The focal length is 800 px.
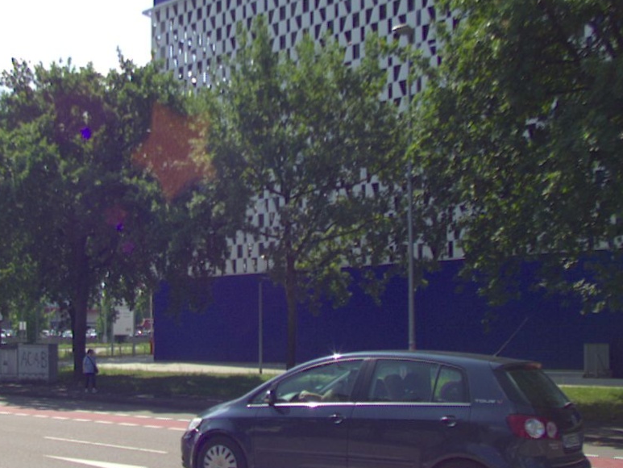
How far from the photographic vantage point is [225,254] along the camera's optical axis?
31.0m

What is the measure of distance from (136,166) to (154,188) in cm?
490

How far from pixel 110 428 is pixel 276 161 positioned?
10.5m

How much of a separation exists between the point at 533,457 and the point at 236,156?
17749 mm

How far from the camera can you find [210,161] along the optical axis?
23231 mm

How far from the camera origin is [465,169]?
19590 mm

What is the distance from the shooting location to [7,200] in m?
25.5

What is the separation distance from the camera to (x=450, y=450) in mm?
7086

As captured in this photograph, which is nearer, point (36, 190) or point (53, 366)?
point (36, 190)

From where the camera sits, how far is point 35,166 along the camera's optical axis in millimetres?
25602

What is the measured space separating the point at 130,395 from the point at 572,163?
16.2m

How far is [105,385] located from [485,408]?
24794 mm

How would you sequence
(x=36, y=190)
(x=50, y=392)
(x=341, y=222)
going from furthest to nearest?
(x=50, y=392) > (x=36, y=190) > (x=341, y=222)

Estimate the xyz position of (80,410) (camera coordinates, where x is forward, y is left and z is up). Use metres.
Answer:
(20.83, 6.20, -4.61)

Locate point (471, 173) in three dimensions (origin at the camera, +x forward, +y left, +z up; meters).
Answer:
(23.03, -4.08, 1.52)

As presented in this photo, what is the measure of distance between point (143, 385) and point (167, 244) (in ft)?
19.1

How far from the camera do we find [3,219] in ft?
86.0

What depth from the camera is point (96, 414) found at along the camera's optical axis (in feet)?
64.5

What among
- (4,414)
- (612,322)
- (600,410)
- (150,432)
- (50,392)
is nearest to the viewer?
(600,410)

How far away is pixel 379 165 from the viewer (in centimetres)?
2706

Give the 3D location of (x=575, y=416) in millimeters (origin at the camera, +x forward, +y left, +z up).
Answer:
(6774, -2021, -1415)

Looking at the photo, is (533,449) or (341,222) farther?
(341,222)
